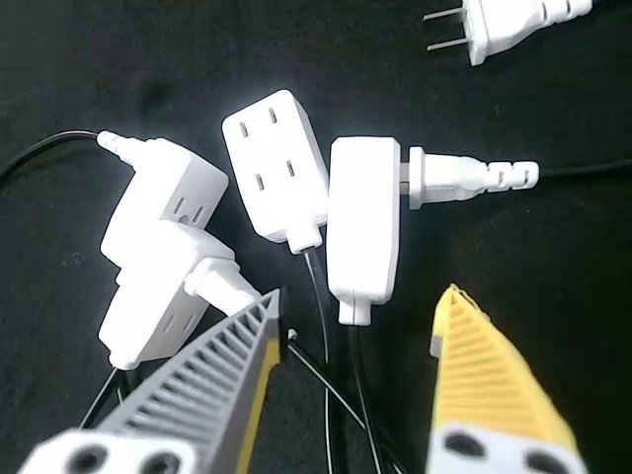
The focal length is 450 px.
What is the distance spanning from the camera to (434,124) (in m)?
0.161

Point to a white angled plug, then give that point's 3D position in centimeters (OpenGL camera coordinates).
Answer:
(221,282), at (-2.8, -1.8, -15.2)

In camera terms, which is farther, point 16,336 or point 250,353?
point 16,336

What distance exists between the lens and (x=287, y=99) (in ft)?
0.531

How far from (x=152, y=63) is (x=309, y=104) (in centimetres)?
8.9

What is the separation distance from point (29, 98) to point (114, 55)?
0.058 meters

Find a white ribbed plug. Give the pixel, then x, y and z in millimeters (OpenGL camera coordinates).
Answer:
(470, 176), at (49, 16, -134)

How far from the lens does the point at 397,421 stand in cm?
14.2

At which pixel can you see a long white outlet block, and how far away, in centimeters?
(363, 228), 12.8 centimeters

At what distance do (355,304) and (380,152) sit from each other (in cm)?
4.6

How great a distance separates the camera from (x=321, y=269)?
16.1 centimetres

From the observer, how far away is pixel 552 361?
0.132m

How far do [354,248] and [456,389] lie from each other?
0.050m

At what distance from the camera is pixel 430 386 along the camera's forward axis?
0.463 ft

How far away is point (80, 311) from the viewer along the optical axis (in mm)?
197

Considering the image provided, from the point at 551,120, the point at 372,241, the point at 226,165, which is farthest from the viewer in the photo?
the point at 226,165

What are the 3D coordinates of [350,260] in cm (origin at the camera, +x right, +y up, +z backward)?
(1.3, -0.8, -12.8)

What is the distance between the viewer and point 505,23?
151 mm

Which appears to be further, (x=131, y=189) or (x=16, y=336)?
(x=16, y=336)

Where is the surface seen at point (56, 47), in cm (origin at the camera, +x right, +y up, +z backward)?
(-13.7, 10.1, -24.7)
